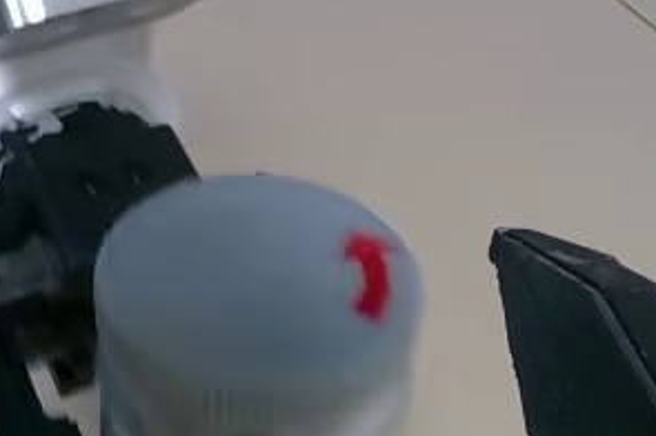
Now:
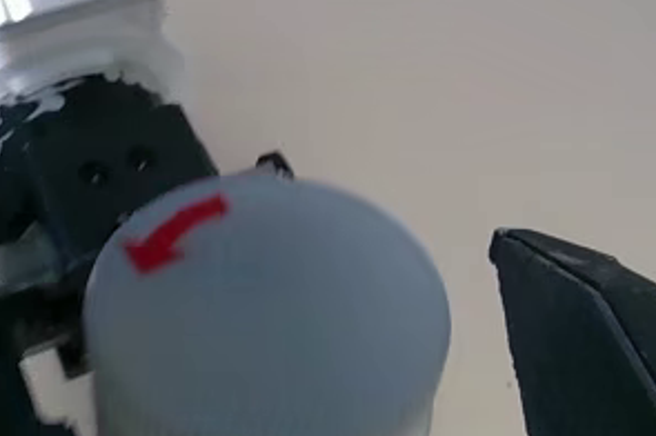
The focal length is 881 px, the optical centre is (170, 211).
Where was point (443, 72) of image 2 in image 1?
[412, 118]
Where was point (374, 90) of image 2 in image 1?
[346, 135]
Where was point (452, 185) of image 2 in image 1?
[422, 223]
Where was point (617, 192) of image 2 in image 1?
[580, 229]
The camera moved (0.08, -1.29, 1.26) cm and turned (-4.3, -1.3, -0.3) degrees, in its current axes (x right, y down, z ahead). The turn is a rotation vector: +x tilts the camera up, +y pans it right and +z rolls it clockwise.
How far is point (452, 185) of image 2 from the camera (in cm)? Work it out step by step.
Match in image 1: (422, 223)
Lens distortion: small
With the camera's turn undone = (422, 223) rotated by (4.3, 1.3, 0.3) degrees = (444, 158)
Disparity in y = 158 - 185 = -27 px
Pixels from centre = 158 - 211 = -53 px
Depth = (focal length * move down - pixels from centre * move ahead) / disparity = (881 * (-1.29) - (-53) * 1.26) / (-27) = (-1136.49 - (-66.78)) / (-27) = -1069.71 / (-27) = 39.6 cm
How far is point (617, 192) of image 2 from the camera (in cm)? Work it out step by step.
Match in image 1: (580, 229)
Lens distortion: small
With the camera's turn undone = (580, 229) rotated by (4.3, 1.3, 0.3) degrees = (605, 165)
Disparity in y = 165 - 192 = -27 px
Pixels from centre = 165 - 211 = -46 px
Depth = (focal length * move down - pixels from centre * move ahead) / disparity = (881 * (-1.29) - (-46) * 1.26) / (-27) = (-1136.49 - (-57.96)) / (-27) = -1078.53 / (-27) = 39.9 cm
